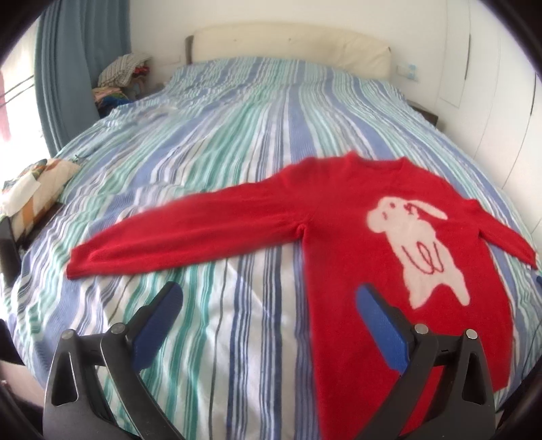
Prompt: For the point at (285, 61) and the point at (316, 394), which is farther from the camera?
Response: the point at (285, 61)

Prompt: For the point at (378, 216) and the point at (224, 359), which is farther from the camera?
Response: the point at (378, 216)

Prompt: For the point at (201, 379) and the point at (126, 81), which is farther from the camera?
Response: the point at (126, 81)

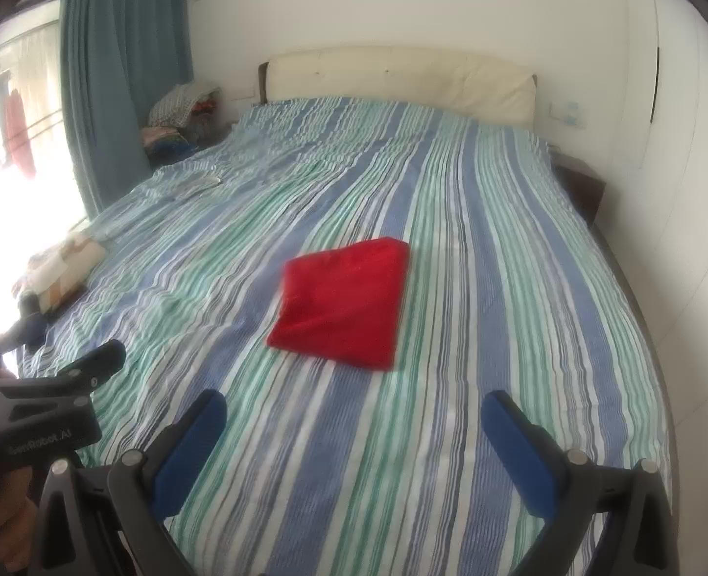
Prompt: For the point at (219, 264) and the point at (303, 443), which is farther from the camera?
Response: the point at (219, 264)

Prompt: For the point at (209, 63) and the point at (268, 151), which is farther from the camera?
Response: the point at (209, 63)

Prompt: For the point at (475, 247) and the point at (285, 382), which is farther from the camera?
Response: the point at (475, 247)

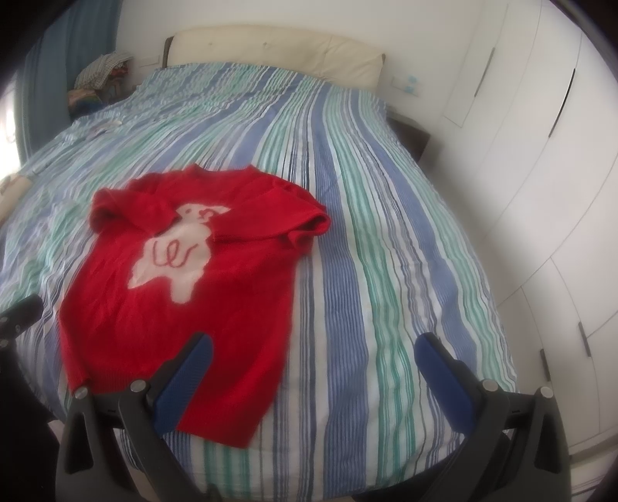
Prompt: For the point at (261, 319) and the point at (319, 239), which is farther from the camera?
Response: the point at (319, 239)

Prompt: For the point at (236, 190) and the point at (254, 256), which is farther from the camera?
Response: the point at (236, 190)

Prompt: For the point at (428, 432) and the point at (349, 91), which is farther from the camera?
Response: the point at (349, 91)

